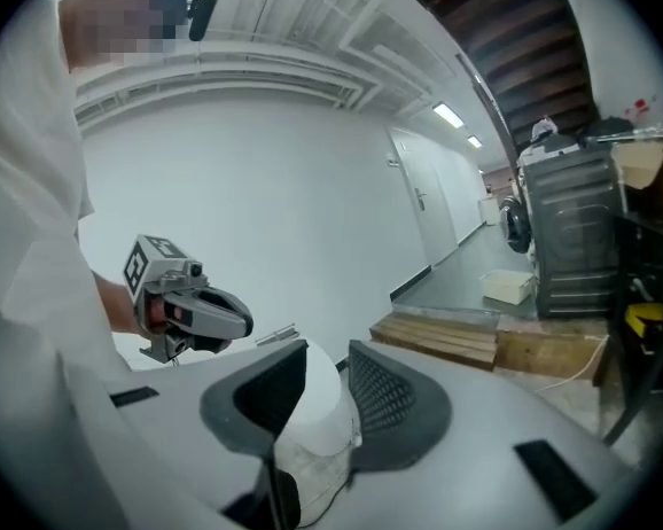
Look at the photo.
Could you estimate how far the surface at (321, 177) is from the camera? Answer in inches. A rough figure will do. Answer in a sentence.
The surface at (321, 177) is at a depth of 54 inches.
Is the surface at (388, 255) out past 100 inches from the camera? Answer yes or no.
no
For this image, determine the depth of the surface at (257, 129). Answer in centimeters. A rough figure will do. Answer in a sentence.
Along the camera's viewing axis, the surface at (257, 129) is 110 centimeters out.
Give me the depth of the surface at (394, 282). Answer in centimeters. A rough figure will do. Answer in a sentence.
The surface at (394, 282) is at a depth of 175 centimeters.
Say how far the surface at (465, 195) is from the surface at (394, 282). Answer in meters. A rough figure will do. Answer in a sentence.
The vector from the surface at (465, 195) to the surface at (394, 282) has a length of 3.26 meters.
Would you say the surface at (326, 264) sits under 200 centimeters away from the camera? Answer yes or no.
yes
